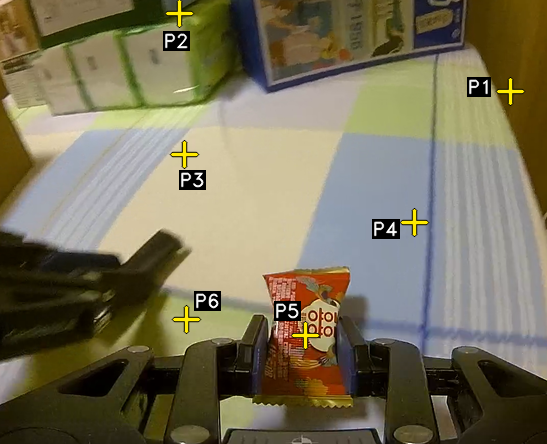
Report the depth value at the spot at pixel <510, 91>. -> 481 millimetres
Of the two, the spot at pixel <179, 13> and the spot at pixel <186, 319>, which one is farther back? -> The spot at pixel <179, 13>
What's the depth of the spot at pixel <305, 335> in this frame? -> 136 millimetres
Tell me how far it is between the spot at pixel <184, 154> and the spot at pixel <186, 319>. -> 163 millimetres
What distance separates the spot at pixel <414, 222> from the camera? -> 230 millimetres
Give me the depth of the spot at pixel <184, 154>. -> 321 millimetres
